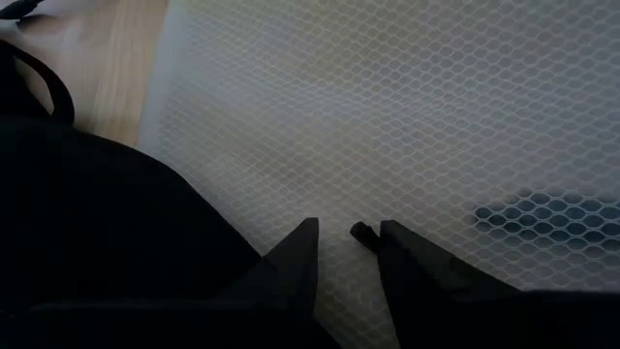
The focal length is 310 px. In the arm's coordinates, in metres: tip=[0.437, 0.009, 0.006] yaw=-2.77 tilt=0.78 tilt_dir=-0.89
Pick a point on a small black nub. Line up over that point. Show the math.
Small black nub: pixel (363, 233)
Where the gripper would land: (343, 234)
Error right in the picture ≈ 0.007 m
Error up in the picture ≈ -0.001 m
Picture right, in the arm's axes = (cos(yaw), sin(yaw)) = (cos(-2.77), sin(-2.77)) = (-0.932, -0.363)
Picture up, in the arm's axes = (-sin(yaw), cos(yaw)) = (0.363, -0.932)
Move = error right · picture right + error up · picture up = 0.007 · (-0.932, -0.363) + (-0.001) · (0.363, -0.932) = (-0.007, -0.002) m
Goal = tip + move = (0.437, 0.009) + (-0.007, -0.002) = (0.430, 0.007) m
Length of the move = √((-0.007)² + (-0.002)²) = 0.007 m
Lined up to begin with (within 0.02 m)? 0.007 < 0.02, so yes
